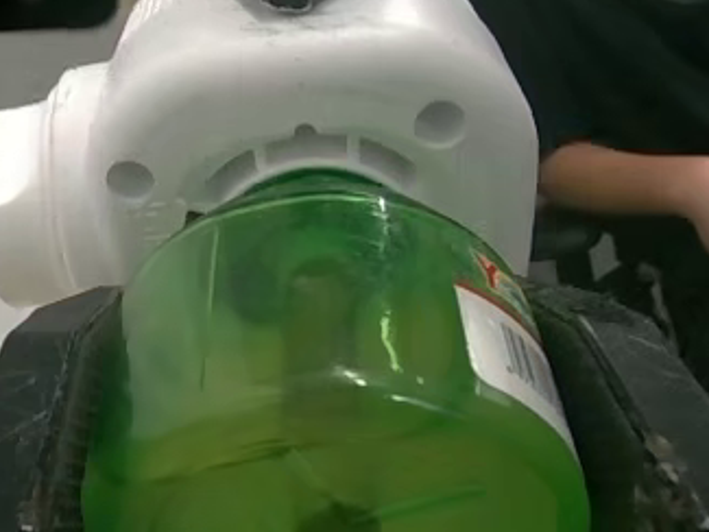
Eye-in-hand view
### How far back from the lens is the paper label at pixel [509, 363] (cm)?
7.5 centimetres

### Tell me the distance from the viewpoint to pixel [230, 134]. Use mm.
96 millimetres

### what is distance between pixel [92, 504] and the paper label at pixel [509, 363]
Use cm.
3.7 centimetres

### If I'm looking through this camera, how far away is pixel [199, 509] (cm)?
7.2 centimetres

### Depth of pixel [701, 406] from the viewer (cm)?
7.3 centimetres

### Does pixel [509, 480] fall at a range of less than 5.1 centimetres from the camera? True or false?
false

